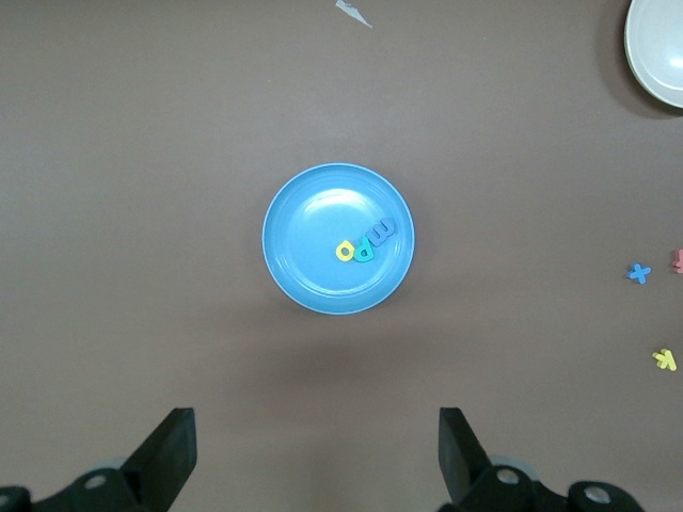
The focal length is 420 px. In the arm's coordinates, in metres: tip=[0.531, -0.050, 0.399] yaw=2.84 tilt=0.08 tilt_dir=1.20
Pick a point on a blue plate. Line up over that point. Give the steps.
Blue plate: at (337, 224)
Going straight down, the gripper lands at: (338, 257)
Error right in the picture ~ -0.001 m
Error up in the picture ~ 0.044 m
Picture right, in the arm's axes = (cos(yaw), sin(yaw)) = (cos(2.84), sin(2.84)) = (-0.955, 0.297)
Picture up, in the arm's axes = (-sin(yaw), cos(yaw)) = (-0.297, -0.955)
Move = error right * picture right + error up * picture up = -0.001 * (-0.955, 0.297) + 0.044 * (-0.297, -0.955) = (-0.012, -0.042) m
Goal = tip + move = (0.531, -0.050) + (-0.012, -0.042) = (0.519, -0.092) m
Length of the move = sqrt((-0.012)**2 + (-0.042)**2) = 0.044 m
Lined up before the move (within 0.02 m)? 0.044 >= 0.02, so no
